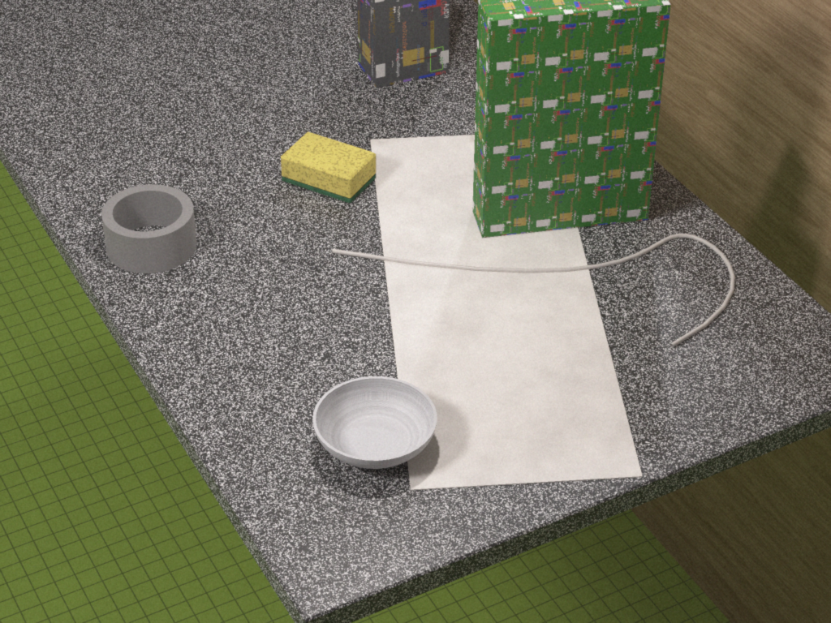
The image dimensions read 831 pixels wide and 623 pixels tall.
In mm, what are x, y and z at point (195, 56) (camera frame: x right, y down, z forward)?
(-283, -328, 2279)

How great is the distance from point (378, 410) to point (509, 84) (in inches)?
14.81

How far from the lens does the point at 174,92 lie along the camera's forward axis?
2213mm

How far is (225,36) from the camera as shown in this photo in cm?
231.7

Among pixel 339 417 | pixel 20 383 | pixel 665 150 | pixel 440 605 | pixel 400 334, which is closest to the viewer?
pixel 339 417

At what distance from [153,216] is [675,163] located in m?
0.77

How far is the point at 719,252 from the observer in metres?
1.95

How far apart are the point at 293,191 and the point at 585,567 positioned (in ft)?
3.14

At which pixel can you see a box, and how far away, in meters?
(566, 112), 1.891 meters

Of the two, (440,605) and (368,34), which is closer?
(368,34)

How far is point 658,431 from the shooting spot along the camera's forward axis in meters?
1.74

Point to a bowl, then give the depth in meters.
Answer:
(374, 422), 1.737 meters

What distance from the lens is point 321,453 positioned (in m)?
1.71

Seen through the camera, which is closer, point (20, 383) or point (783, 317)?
point (783, 317)

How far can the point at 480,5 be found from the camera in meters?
1.84

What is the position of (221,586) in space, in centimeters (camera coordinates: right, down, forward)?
(-29.6, 41.9, 270.0)

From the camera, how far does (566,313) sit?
1875mm

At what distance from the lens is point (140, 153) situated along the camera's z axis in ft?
6.91
